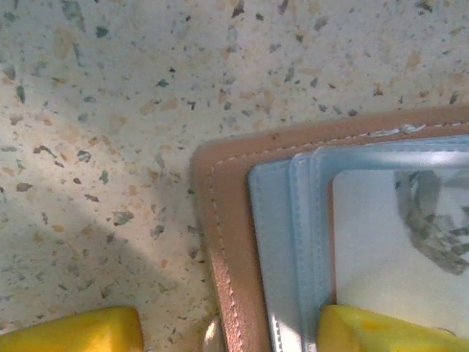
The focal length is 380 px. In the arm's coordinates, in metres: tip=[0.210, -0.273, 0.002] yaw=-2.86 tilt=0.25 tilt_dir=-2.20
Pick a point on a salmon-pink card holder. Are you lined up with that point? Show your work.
Salmon-pink card holder: pixel (228, 243)
Spot straight below the gripper: (227, 321)
Error right in the image ~ 0.000 m
Error up in the image ~ 0.024 m
Image right, in the arm's axes = (cos(yaw), sin(yaw)) = (cos(-2.86), sin(-2.86)) = (-0.961, -0.278)
Image up, in the arm's axes = (-sin(yaw), cos(yaw)) = (0.278, -0.961)
Move = error right * image right + error up * image up = 0.000 * (-0.961, -0.278) + 0.024 * (0.278, -0.961) = (0.007, -0.023) m
Target = tip + move = (0.210, -0.273) + (0.007, -0.023) = (0.217, -0.296) m
Distance to move = sqrt(0.007**2 + (-0.023)**2) = 0.024 m
Lined up (within 0.02 m)? 0.024 >= 0.02, so no
